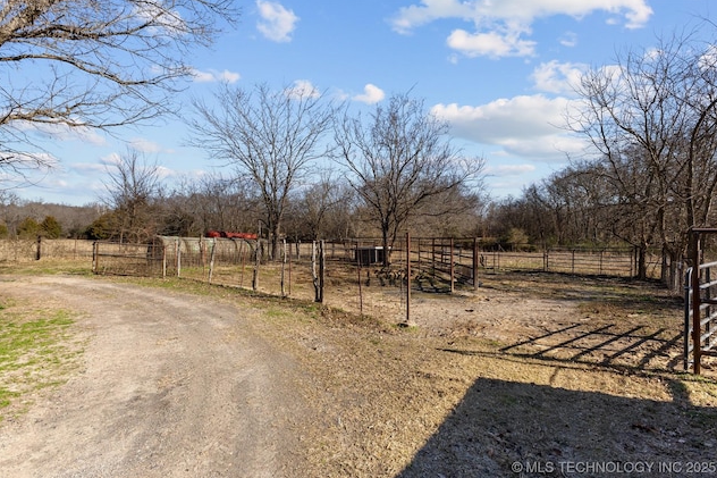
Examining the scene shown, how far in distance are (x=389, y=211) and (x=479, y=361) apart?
17139mm

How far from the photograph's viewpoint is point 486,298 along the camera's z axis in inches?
527

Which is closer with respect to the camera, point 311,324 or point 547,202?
point 311,324

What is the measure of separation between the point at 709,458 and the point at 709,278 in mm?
4485

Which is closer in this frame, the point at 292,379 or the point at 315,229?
the point at 292,379

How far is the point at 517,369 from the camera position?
5.98 meters

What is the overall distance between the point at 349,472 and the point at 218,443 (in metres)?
1.26

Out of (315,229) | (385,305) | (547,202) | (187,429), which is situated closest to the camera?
(187,429)

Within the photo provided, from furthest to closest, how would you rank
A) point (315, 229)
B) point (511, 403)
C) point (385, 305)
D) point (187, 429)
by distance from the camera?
1. point (315, 229)
2. point (385, 305)
3. point (511, 403)
4. point (187, 429)

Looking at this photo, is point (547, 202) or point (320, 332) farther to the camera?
point (547, 202)

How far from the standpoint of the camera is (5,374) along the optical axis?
528cm

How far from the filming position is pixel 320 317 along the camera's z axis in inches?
381

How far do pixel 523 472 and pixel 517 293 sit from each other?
39.6ft

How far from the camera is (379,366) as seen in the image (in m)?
6.08

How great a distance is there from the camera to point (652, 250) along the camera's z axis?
19721 millimetres

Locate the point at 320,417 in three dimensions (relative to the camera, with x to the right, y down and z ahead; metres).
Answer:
(-0.40, 1.87, 4.32)

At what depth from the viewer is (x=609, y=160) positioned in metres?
17.2

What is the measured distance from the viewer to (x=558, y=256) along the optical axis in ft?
101

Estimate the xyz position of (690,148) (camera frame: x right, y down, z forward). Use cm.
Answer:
(959, -262, 1193)

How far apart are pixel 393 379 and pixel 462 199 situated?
2035 cm

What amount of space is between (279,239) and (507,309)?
65.5ft

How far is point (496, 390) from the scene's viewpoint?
5.13 meters

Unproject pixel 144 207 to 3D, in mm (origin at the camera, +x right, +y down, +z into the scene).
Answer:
(-15164, -2250, 29040)
